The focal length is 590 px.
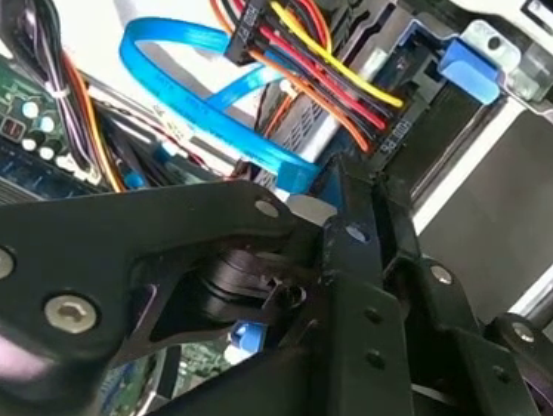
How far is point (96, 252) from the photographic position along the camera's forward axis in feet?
0.267

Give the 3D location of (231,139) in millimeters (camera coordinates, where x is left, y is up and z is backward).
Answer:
(12, 18, -162)

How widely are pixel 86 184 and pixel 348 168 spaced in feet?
0.656

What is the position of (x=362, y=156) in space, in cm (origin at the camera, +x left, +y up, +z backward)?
(-2.5, 1.5, -16.6)

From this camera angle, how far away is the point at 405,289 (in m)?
0.124

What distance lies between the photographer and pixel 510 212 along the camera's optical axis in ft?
0.765

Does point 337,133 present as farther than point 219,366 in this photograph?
No

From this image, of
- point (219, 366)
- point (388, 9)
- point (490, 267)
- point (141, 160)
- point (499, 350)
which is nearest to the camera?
point (499, 350)

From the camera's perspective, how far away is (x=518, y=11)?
137mm

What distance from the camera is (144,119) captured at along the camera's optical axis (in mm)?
267

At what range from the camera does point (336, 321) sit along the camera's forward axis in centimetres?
8.4

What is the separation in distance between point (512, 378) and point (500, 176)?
186mm

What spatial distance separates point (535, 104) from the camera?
0.158 m

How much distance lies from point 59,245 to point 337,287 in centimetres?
4.1

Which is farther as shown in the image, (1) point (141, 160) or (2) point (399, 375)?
(1) point (141, 160)

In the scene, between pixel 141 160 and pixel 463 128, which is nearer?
pixel 463 128

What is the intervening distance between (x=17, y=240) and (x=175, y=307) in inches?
1.37

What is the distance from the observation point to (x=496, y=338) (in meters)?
0.113

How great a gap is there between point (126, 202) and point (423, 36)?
4.00 inches

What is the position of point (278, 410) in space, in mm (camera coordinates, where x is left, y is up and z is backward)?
(0, -26, -74)

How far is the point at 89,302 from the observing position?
0.241 ft

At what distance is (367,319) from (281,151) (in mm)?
78

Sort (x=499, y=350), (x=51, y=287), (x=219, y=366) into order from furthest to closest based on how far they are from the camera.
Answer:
(x=219, y=366) → (x=499, y=350) → (x=51, y=287)
